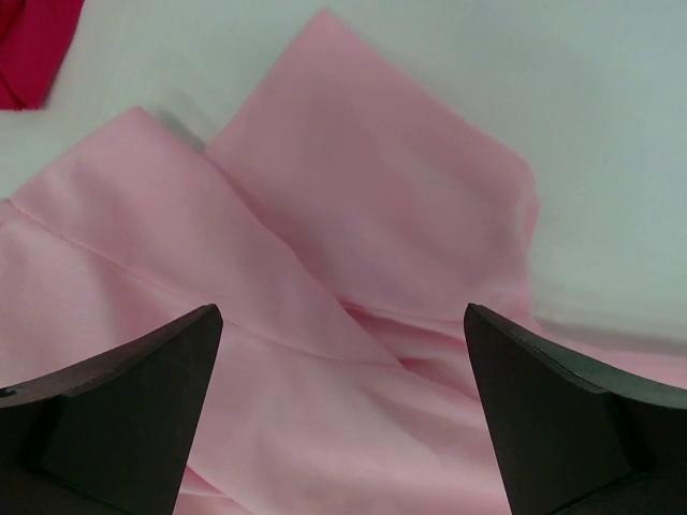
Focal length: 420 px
[request] What depth does the camera see pixel <660, 231> at, in centimetres?
[reply] I'd estimate 18.0 centimetres.
[request] What depth does the camera see pixel <203, 151> at, in centimetres?
[reply] I'd estimate 19.6 centimetres.
[request] What depth does the camera see pixel <309, 354> at, in centimetres?
[reply] I'd estimate 20.0 centimetres.
[request] What depth does the camera see pixel <397, 317> at, in centimetres?
[reply] I'd estimate 19.4 centimetres.
